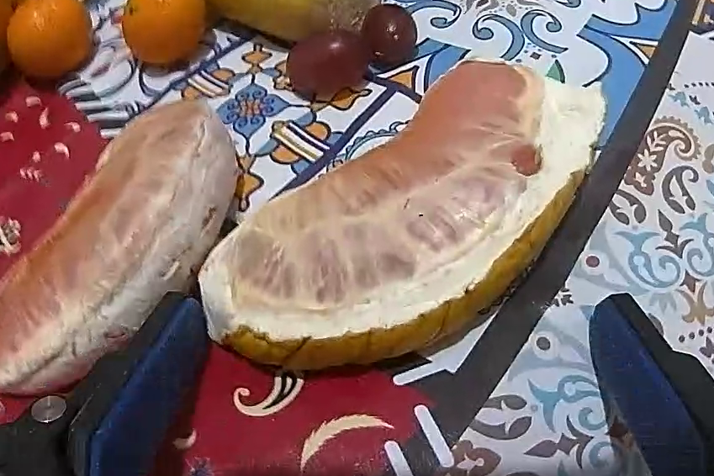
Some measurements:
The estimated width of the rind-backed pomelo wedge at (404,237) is 0.045 m.
